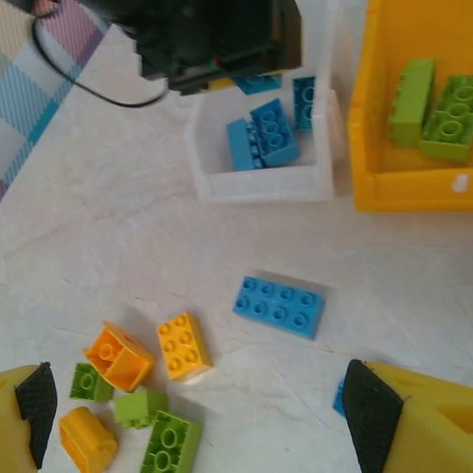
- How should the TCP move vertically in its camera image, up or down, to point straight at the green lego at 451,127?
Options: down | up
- up
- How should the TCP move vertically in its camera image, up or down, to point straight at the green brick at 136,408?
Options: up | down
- down
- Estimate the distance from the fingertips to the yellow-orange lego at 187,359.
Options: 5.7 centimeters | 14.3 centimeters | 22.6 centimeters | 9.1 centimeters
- 22.6 centimeters
